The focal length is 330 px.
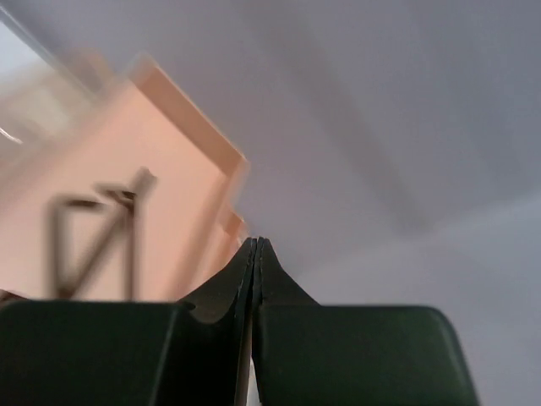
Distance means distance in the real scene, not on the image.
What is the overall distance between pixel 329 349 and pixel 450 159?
62.7 centimetres

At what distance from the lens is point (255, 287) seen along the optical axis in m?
0.09

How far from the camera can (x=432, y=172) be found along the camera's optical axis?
0.59 meters

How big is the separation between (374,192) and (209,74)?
0.38 metres

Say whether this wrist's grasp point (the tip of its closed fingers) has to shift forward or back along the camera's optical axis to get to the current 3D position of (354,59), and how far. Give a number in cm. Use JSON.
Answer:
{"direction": "forward", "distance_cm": 34.8}

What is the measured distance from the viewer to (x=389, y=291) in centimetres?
68.4

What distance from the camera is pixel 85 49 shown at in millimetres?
576

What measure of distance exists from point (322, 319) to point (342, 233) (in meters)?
0.72

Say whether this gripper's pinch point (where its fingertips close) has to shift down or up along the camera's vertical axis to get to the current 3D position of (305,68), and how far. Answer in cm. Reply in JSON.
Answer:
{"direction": "up", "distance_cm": 23.7}

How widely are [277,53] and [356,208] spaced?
0.34 metres

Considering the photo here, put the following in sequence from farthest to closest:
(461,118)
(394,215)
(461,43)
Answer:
1. (394,215)
2. (461,118)
3. (461,43)

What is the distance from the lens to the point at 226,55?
0.53 meters

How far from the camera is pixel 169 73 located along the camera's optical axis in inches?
22.61

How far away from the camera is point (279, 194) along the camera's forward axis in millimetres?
705

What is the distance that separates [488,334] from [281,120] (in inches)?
18.98

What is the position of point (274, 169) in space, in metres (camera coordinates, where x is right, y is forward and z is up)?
(0.007, 0.664, 0.077)

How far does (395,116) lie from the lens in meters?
0.54

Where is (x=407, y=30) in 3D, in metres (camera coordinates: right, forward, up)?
(0.191, 0.459, 0.248)

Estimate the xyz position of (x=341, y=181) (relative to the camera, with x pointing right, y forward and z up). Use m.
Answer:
(0.137, 0.647, 0.052)

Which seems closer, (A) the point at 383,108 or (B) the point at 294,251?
(A) the point at 383,108

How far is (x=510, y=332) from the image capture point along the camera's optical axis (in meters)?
0.49

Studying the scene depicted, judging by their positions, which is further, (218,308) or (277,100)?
(277,100)

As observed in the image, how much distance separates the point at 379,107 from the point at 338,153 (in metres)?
0.11

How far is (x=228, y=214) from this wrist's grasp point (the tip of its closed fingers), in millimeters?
492

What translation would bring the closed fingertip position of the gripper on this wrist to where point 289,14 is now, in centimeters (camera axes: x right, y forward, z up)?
(3.3, 32.6, 29.6)

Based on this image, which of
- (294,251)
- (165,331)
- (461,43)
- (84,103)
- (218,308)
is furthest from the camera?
(294,251)

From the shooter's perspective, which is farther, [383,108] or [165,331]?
[383,108]
